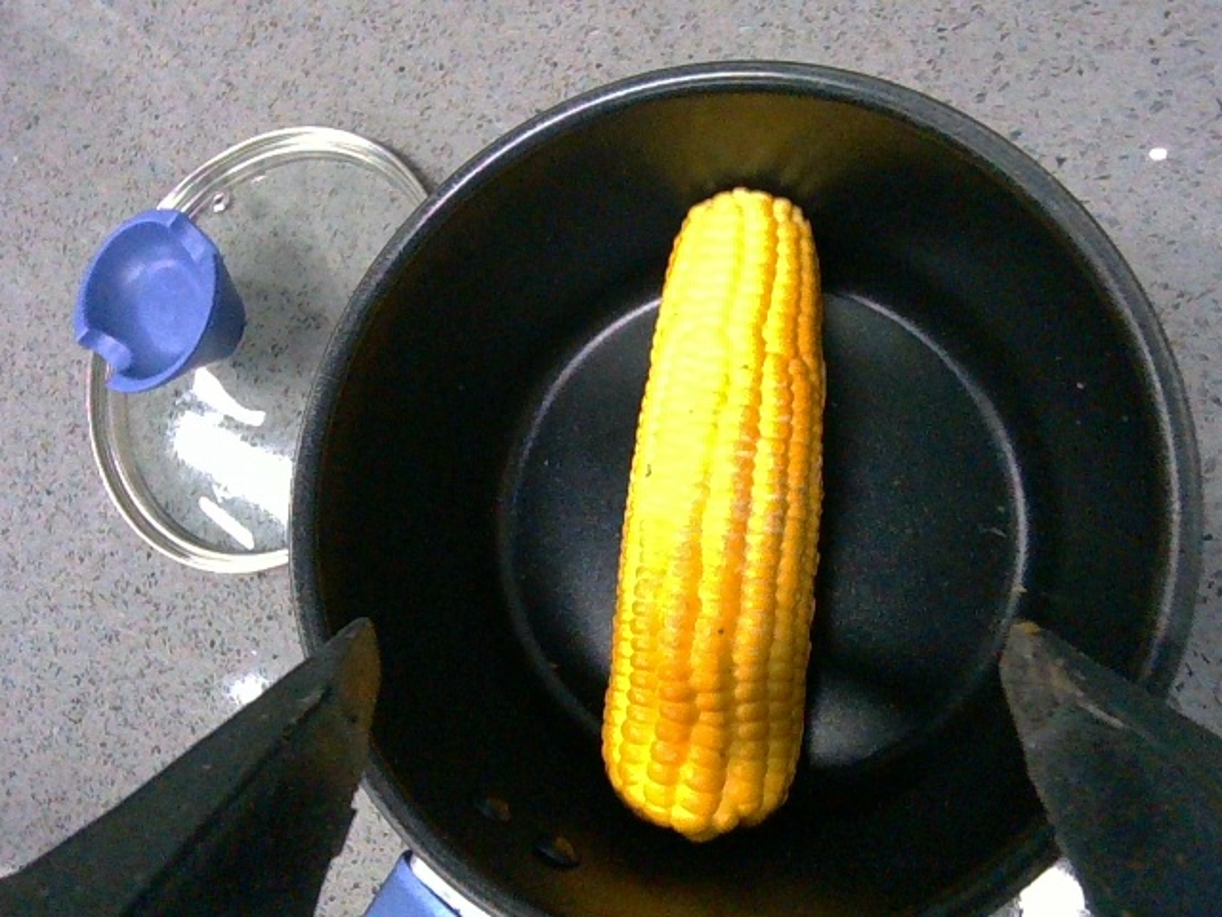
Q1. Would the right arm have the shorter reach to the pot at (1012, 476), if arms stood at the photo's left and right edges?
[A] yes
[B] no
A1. [A] yes

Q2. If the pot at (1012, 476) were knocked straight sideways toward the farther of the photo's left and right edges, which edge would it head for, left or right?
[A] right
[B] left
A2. [B] left

